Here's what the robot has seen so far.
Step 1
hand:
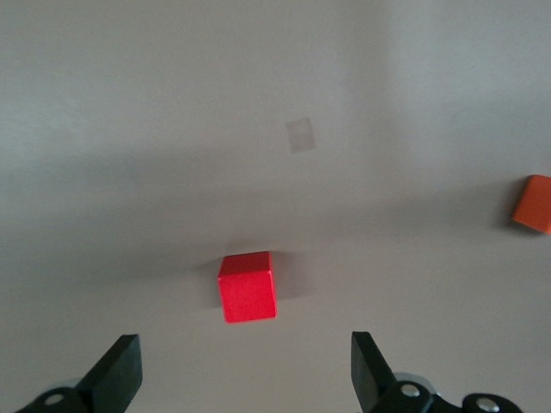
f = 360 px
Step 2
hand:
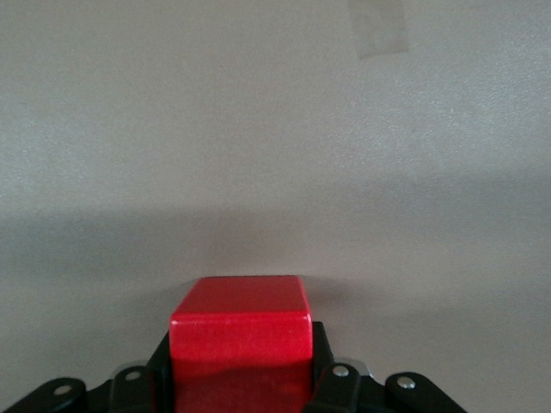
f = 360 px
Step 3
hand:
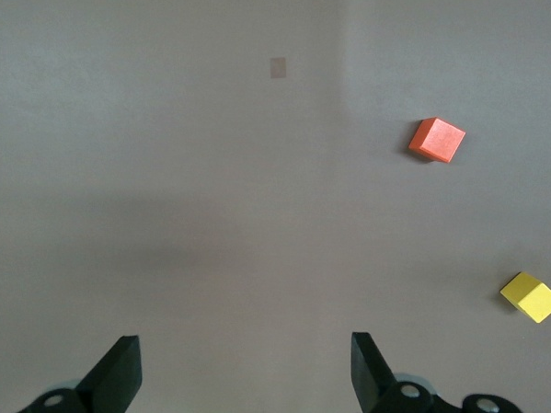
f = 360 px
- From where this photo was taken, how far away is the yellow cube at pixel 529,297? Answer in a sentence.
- That's 54.9 cm.
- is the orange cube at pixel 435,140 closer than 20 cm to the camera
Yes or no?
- no
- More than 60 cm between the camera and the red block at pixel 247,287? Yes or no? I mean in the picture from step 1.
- no
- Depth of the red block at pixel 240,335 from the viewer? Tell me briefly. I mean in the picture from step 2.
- 12.3 cm.
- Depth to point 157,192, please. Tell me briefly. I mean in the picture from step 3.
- 57.1 cm or so.
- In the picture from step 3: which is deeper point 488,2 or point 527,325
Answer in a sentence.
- Point 527,325 is further.
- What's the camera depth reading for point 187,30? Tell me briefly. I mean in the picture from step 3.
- Roughly 52.6 cm.
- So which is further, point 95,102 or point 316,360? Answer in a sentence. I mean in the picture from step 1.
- Point 316,360 is farther.
